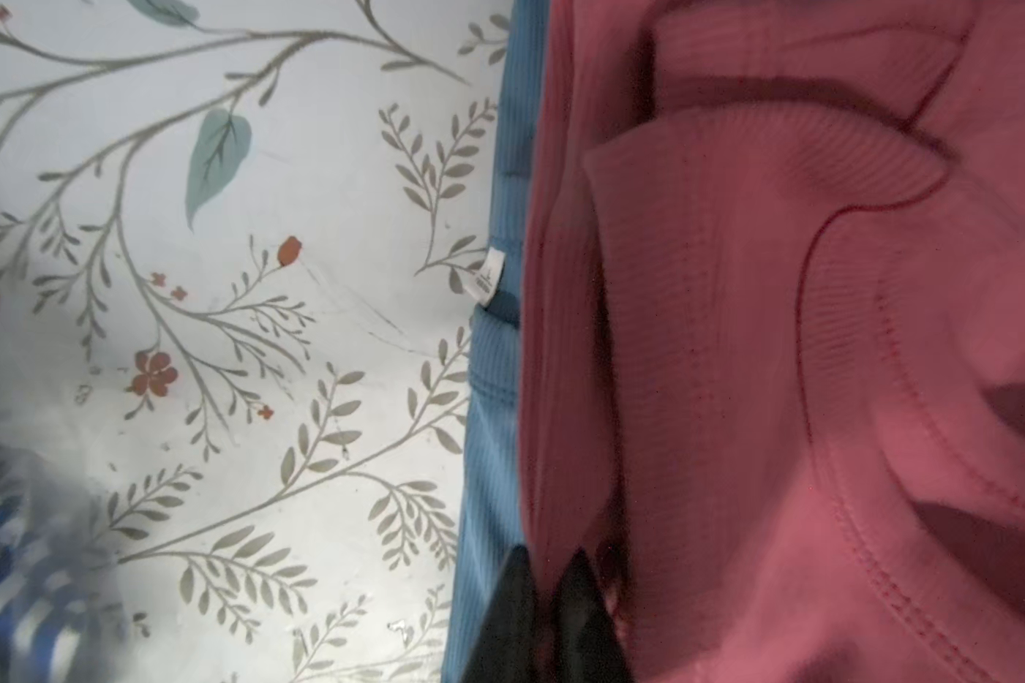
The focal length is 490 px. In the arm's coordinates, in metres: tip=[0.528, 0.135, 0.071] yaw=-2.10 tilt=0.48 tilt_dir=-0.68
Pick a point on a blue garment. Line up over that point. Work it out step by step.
Blue garment: at (494, 395)
Going straight down, the gripper lands at: (556, 575)
Offset right in the image: about -0.015 m
Offset up in the image: about 0.025 m
Image right, in the arm's axes = (cos(yaw), sin(yaw)) = (cos(-2.10), sin(-2.10)) = (-0.505, -0.863)
Image up, in the arm's axes = (-sin(yaw), cos(yaw)) = (0.863, -0.505)
Move = offset right * image right + offset up * image up = -0.015 * (-0.505, -0.863) + 0.025 * (0.863, -0.505) = (0.029, 0.000) m
Target = tip + move = (0.528, 0.135) + (0.029, 0.000) = (0.557, 0.135) m
Length of the move = sqrt(0.029^2 + 0.000^2) = 0.029 m
Already lined up (within 0.02 m)? 0.029 >= 0.02, so no
